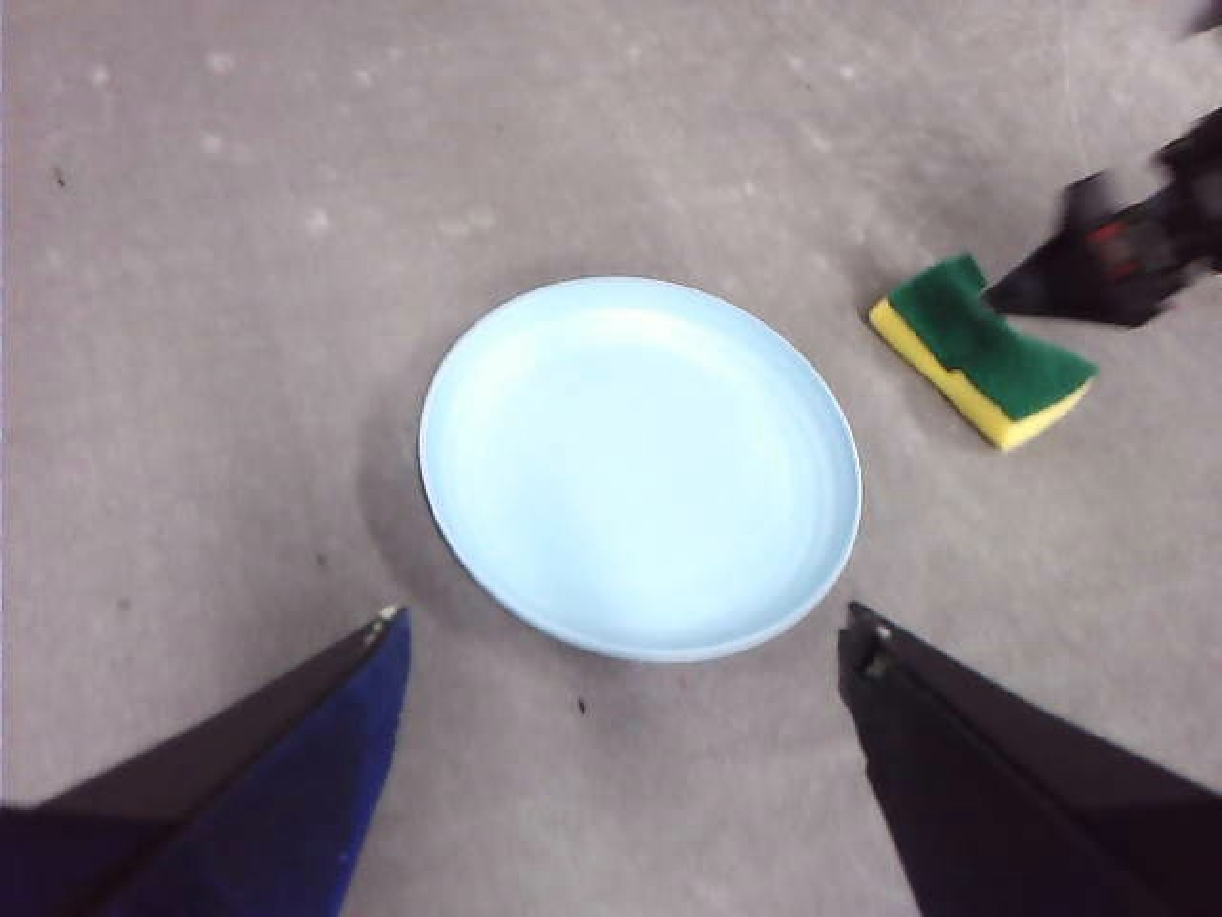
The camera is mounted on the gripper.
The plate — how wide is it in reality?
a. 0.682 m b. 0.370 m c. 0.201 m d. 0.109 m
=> c. 0.201 m
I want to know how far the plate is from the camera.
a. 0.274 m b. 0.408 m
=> b. 0.408 m
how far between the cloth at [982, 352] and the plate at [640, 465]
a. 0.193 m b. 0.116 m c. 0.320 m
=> a. 0.193 m
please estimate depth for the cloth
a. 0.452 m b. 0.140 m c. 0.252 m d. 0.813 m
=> a. 0.452 m
